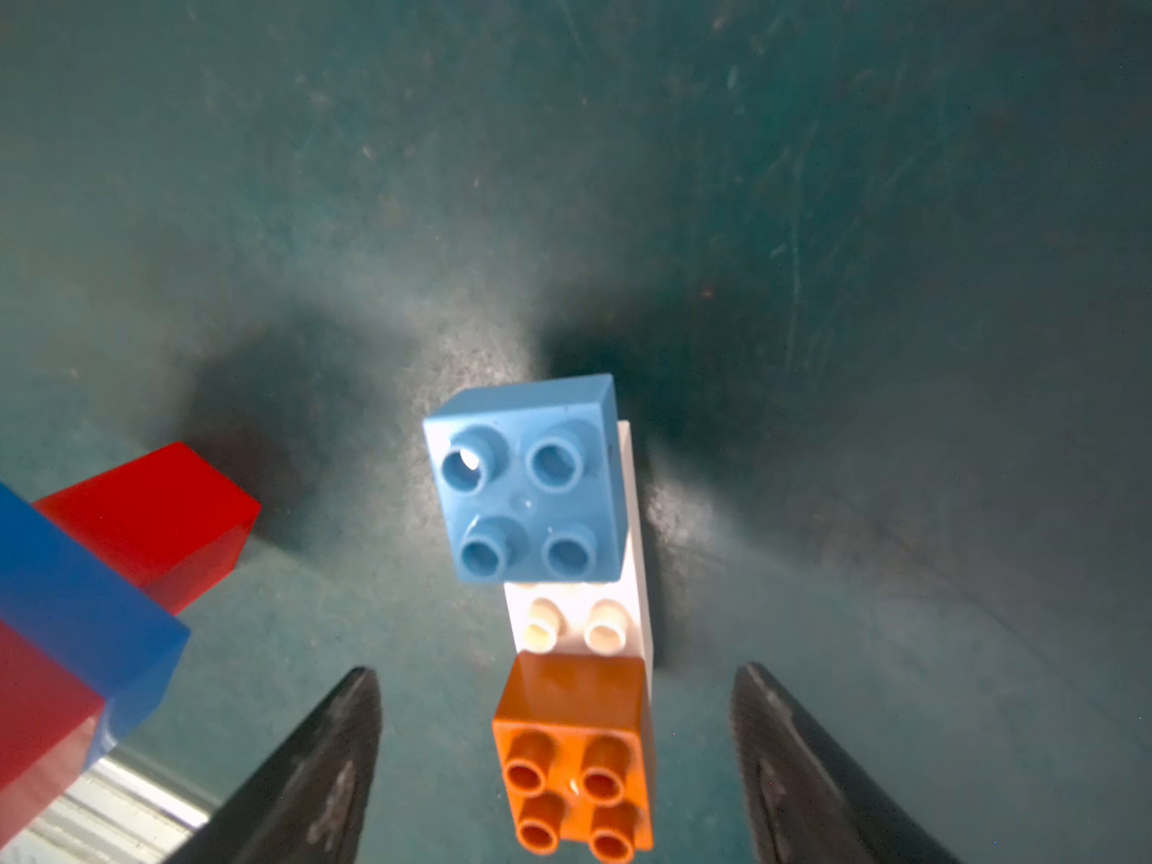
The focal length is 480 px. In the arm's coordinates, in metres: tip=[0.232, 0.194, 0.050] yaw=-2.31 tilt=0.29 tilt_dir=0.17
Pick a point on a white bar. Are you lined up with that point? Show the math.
White bar: pixel (579, 625)
Spot straight below the gripper: (556, 644)
Gap right in the image: about 0.004 m
Gap up in the image: about 0.004 m
Image right, in the arm's axes = (cos(yaw), sin(yaw)) = (cos(-2.31), sin(-2.31)) = (-0.674, -0.739)
Image up, in the arm's axes = (-sin(yaw), cos(yaw)) = (0.739, -0.674)
Move = gap right * image right + gap up * image up = 0.004 * (-0.674, -0.739) + 0.004 * (0.739, -0.674) = (0.000, -0.006) m
Goal = tip + move = (0.232, 0.194) + (0.000, -0.006) = (0.232, 0.188) m
Length of the move = sqrt(0.000^2 + (-0.006)^2) = 0.006 m
Lined up (within 0.02 m)? 0.006 < 0.02, so yes
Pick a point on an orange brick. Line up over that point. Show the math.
Orange brick: pixel (577, 754)
Spot straight below the gripper: (556, 644)
Gap right in the image: about 0.007 m
Gap up in the image: about -0.014 m
Image right, in the arm's axes = (cos(yaw), sin(yaw)) = (cos(-2.31), sin(-2.31)) = (-0.674, -0.739)
Image up, in the arm's axes = (-sin(yaw), cos(yaw)) = (0.739, -0.674)
Move = gap right * image right + gap up * image up = 0.007 * (-0.674, -0.739) + (-0.014) * (0.739, -0.674) = (-0.015, 0.004) m
Goal = tip + move = (0.232, 0.194) + (-0.015, 0.004) = (0.217, 0.198) m
Length of the move = sqrt((-0.015)^2 + 0.004^2) = 0.016 m
Lined up to begin with (within 0.02 m)? 0.016 < 0.02, so yes
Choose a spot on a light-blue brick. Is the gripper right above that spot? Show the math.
Light-blue brick: pixel (532, 479)
Spot straight below the gripper: (556, 644)
Gap right in the image: about -0.002 m
Gap up in the image: about 0.043 m
Image right, in the arm's axes = (cos(yaw), sin(yaw)) = (cos(-2.31), sin(-2.31)) = (-0.674, -0.739)
Image up, in the arm's axes = (-sin(yaw), cos(yaw)) = (0.739, -0.674)
Move = gap right * image right + gap up * image up = -0.002 * (-0.674, -0.739) + 0.043 * (0.739, -0.674) = (0.033, -0.028) m
Goal = tip + move = (0.232, 0.194) + (0.033, -0.028) = (0.265, 0.166) m
Length of the move = sqrt(0.033^2 + (-0.028)^2) = 0.043 m
Lined up (within 0.02 m)? 0.043 >= 0.02, so no
